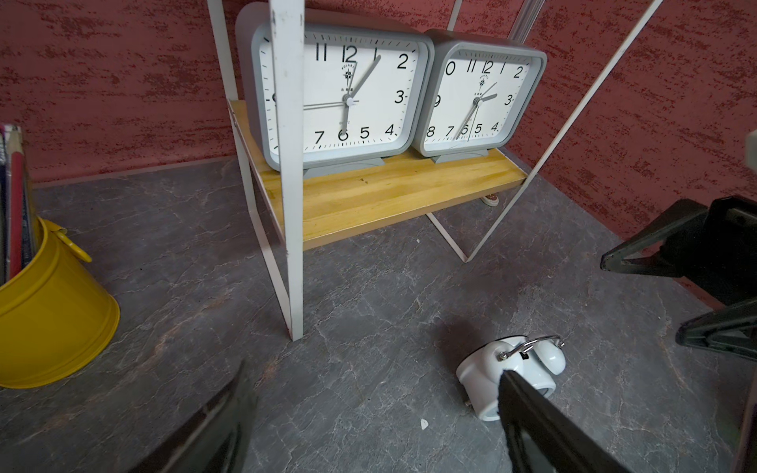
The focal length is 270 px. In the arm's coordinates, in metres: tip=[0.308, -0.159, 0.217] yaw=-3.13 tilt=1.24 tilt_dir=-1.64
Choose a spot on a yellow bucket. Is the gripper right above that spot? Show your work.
Yellow bucket: pixel (75, 304)
Spot straight below the gripper: (328, 458)
Error right in the image ≈ -0.227 m
Error up in the image ≈ 0.087 m
Image right, in the arm's axes = (cos(yaw), sin(yaw)) = (cos(-3.13), sin(-3.13)) = (-1.000, -0.012)
Image up, in the arm's axes = (-sin(yaw), cos(yaw)) = (0.012, -1.000)
Move = error right * image right + error up * image up = -0.227 * (-1.000, -0.012) + 0.087 * (0.012, -1.000) = (0.228, -0.084) m
New position = tip + move = (0.308, -0.159) + (0.228, -0.084) = (0.536, -0.243) m
Distance to move = sqrt(0.228^2 + (-0.084)^2) = 0.243 m
Lined up (within 0.02 m)? 0.243 >= 0.02, so no
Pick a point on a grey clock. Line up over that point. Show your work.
Grey clock: pixel (487, 71)
Spot straight below the gripper: (328, 458)
Error right in the image ≈ 0.105 m
Error up in the image ≈ 0.260 m
Image right, in the arm's axes = (cos(yaw), sin(yaw)) = (cos(-3.13), sin(-3.13)) = (-1.000, -0.012)
Image up, in the arm's axes = (-sin(yaw), cos(yaw)) = (0.012, -1.000)
Move = error right * image right + error up * image up = 0.105 * (-1.000, -0.012) + 0.260 * (0.012, -1.000) = (-0.102, -0.261) m
New position = tip + move = (0.308, -0.159) + (-0.102, -0.261) = (0.206, -0.420) m
Distance to move = sqrt((-0.102)^2 + (-0.261)^2) = 0.280 m
Lined up already (within 0.02 m)? 0.280 >= 0.02, so no
